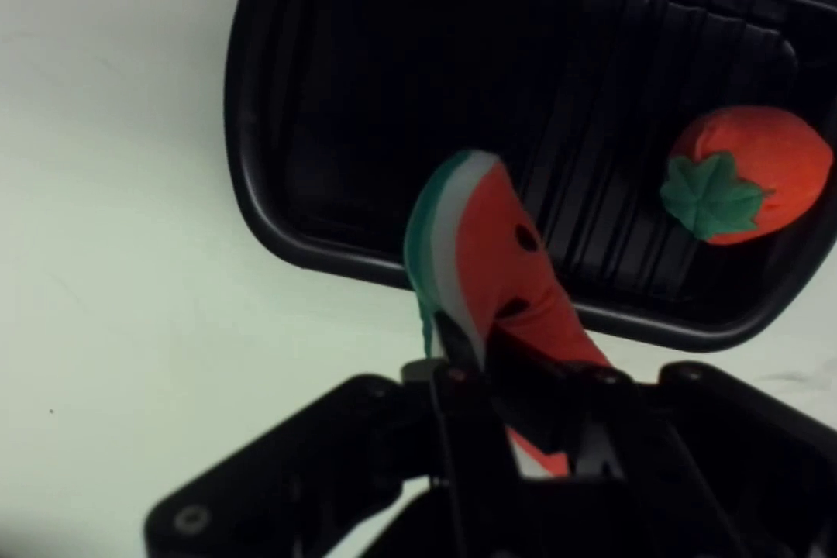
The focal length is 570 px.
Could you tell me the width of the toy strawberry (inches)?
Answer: 2.0 in
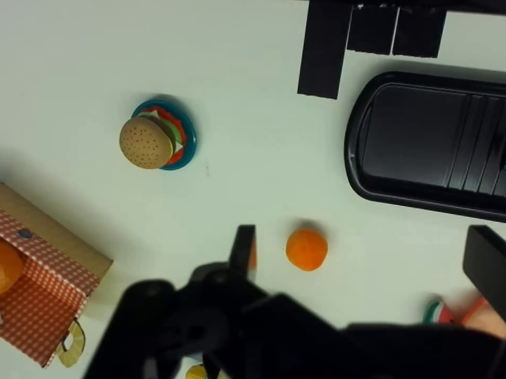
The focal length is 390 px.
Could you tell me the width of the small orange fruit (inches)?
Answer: 2.1 in
